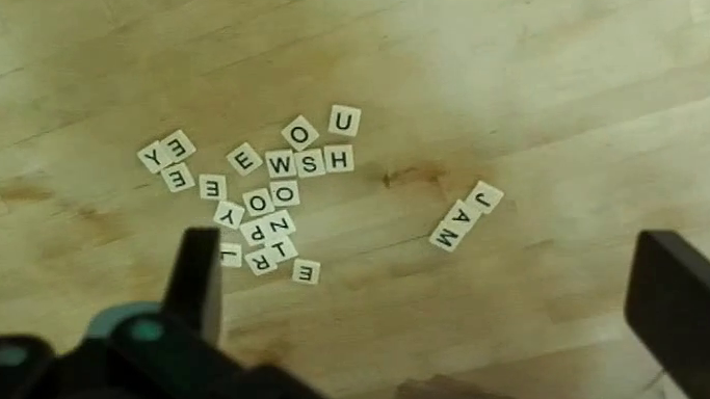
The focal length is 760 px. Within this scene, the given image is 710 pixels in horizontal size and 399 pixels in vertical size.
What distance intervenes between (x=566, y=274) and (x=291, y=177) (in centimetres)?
19.7

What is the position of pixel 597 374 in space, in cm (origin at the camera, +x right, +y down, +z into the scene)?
(17.2, 12.6, 57.3)

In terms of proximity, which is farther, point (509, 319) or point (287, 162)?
point (509, 319)

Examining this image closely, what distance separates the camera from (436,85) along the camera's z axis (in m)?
0.474

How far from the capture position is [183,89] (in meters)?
0.486

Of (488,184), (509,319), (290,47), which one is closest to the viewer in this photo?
(290,47)

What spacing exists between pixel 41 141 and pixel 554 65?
0.341m

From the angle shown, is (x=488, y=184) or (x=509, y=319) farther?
(x=509, y=319)

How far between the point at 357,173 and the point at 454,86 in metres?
0.085

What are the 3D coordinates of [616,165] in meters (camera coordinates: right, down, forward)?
(0.161, -0.021, 0.492)

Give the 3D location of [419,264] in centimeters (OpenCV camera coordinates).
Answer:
(4.4, 4.5, 53.8)

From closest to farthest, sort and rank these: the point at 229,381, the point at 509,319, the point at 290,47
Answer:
1. the point at 229,381
2. the point at 290,47
3. the point at 509,319

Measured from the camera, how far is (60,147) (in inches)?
20.20

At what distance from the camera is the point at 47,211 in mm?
540

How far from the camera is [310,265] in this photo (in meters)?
0.545

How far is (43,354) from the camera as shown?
0.105 metres

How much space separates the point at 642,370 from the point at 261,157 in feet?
1.018

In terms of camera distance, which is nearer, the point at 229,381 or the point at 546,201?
the point at 229,381

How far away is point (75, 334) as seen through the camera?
0.596 m

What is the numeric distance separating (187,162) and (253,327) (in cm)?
14.5

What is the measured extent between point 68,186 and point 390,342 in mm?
262

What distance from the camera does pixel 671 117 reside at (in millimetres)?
475

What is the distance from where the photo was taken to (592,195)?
1.653 feet
